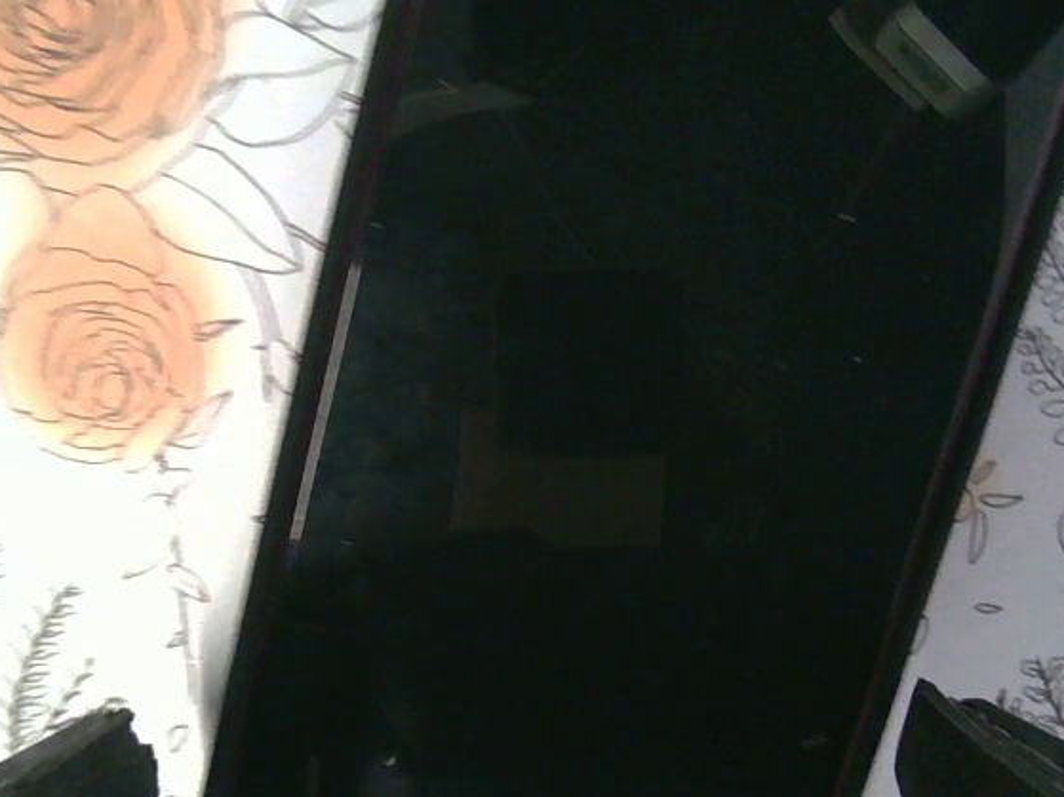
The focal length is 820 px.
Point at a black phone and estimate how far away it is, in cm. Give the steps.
Pixel: (699, 204)
Edge pixels: (300, 372), (948, 525)
Apparent span = √((948 - 300)² + (525 - 372)²) = 666 px
Real span ≈ 8.5 cm
Distance from the camera = focal length × real span / apparent span = 820 × 8.5 / 666 = 10.5 cm
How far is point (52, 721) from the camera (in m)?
0.109
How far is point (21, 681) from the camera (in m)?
0.108
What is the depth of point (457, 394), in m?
0.101
